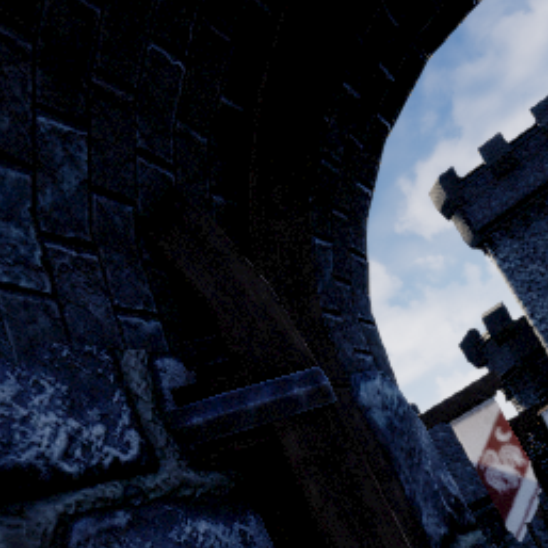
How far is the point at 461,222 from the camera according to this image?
34.4m

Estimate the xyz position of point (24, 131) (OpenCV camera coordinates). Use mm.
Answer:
(-586, -324, 1862)

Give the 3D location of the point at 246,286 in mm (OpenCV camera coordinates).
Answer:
(-70, 55, 2142)

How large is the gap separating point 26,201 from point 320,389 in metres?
0.90

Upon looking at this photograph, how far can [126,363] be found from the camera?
1800mm

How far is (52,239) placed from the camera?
184cm

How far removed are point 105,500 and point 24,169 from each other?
33.3 inches

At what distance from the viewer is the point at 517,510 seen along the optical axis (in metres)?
12.5

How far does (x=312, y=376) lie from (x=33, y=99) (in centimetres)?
101

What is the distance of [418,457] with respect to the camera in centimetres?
284

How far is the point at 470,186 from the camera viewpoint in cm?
3448

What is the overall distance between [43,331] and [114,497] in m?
0.42

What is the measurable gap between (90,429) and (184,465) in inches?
10.5

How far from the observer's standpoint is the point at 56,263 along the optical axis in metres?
1.80

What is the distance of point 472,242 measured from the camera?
34.1m

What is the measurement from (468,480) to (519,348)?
20146 millimetres

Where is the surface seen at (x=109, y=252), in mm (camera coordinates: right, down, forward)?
(-429, -37, 1988)

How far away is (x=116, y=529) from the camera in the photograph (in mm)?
1427
